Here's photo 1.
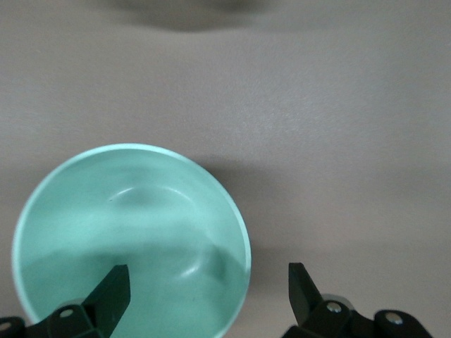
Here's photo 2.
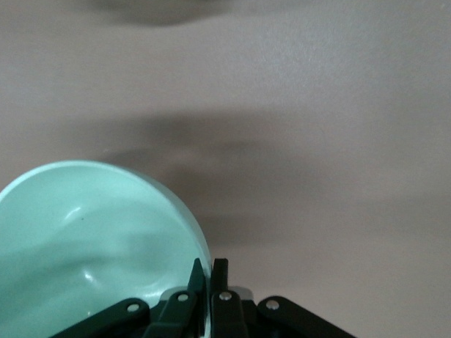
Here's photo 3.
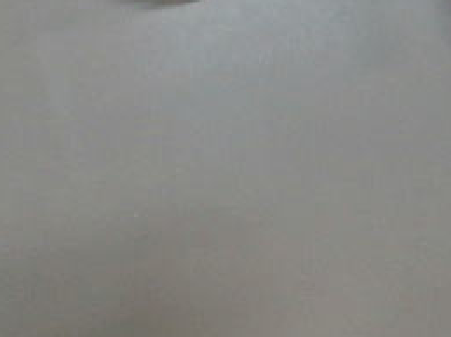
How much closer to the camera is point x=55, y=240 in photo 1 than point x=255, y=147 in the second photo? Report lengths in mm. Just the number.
43
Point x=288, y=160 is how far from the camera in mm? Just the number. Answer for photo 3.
667
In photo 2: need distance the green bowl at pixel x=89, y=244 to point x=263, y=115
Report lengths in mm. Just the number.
154
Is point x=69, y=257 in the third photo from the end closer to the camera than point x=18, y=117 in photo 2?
Yep
